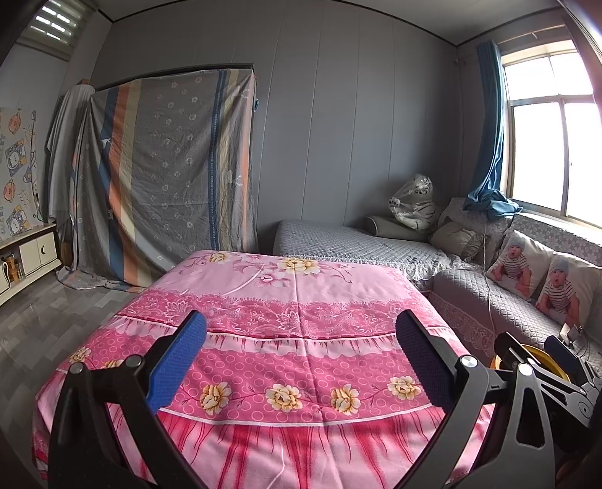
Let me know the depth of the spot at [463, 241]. The spot at [463, 241] sits 1.49 m from the camera.
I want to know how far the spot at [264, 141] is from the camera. The camera sees the spot at [264, 141] at a depth of 1.87 m.
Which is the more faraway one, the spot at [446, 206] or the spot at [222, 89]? Between the spot at [446, 206] and the spot at [222, 89], the object deeper in the scene is the spot at [446, 206].
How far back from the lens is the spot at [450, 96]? In this image, the depth of the spot at [450, 96] is roughly 1.87 m.
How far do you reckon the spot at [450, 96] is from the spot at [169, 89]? A straight line from the spot at [450, 96] to the spot at [169, 89] would be 2.79 m long.
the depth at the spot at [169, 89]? In camera coordinates, the spot at [169, 89] has a depth of 1.19 m.
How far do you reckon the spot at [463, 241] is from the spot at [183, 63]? Measured point to point, the spot at [463, 241] and the spot at [183, 63] are 2.93 m apart.
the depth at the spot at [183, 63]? From the viewpoint of this photo, the spot at [183, 63] is 1.54 m away.
